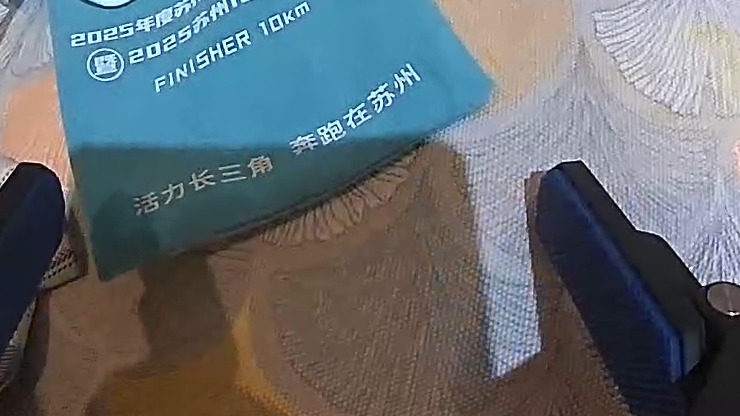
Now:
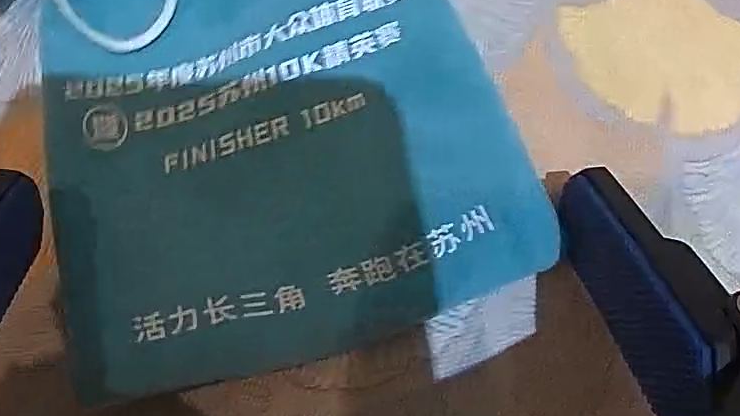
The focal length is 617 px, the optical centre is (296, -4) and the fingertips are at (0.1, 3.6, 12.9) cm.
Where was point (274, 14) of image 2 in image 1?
out of view
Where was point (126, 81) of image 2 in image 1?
[120, 29]
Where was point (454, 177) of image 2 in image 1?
[387, 50]
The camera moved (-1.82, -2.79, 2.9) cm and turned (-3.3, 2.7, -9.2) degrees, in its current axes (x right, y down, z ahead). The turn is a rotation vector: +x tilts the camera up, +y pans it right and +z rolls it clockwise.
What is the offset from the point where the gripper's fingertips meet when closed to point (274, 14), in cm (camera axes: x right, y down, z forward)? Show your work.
In image 1: out of view, so can't triangulate
Depth ≈ 13.6 cm
Right of the camera = (x − centre x) × depth ÷ focal length = (274 − 296) × 13.6 ÷ 617 = -0.5 cm
Down from the camera = (y − centre y) × depth ÷ focal length = (14 − (-4)) × 13.6 ÷ 617 = 0.4 cm
Offset = (right, down, depth) − fingertips = (-0.5, 0.4, 13.6) − (0.1, 3.6, 12.9) = (-0.6, -3.2, 0.7) cm
Between the fingers? no
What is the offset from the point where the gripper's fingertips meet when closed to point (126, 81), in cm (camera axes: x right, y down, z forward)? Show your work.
In image 1: (120, 29)
Lens distortion: small
Without the rotation = (120, 29) rotated by (3.3, -2.7, 9.2) degrees = (88, -38)
Disparity in y = -38 − 81 = -119 px
Pixels from centre = -38 − (-4) = -34 px
Depth = (focal length × move down − pixels from centre × move ahead) ÷ disparity = (617 × (-2.79) − (-34) × 2.9) ÷ (-119) = (-1721.43 − (-98.6)) ÷ (-119) = -1622.83 ÷ (-119) = 13.6 cm
Right of the camera ≈ -3.9 cm
Down from the camera ≈ 1.9 cm
Offset = (right, down, depth) − fingertips = (-3.9, 1.9, 13.6) − (0.1, 3.6, 12.9) = (-4.0, -1.7, 0.7) cm
Between the fingers? maybe
